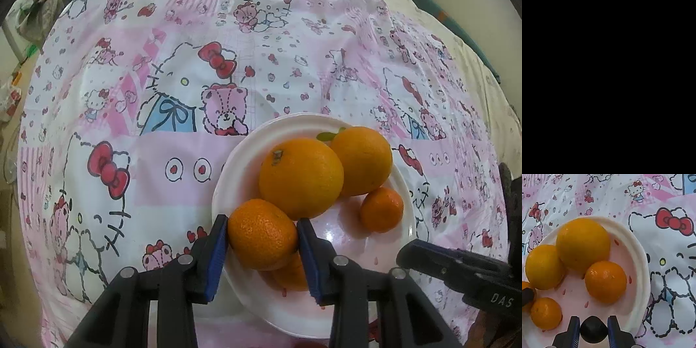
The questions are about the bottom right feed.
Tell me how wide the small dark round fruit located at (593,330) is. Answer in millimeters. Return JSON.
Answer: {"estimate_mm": 22}
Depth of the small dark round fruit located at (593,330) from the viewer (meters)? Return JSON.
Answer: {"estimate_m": 0.112}
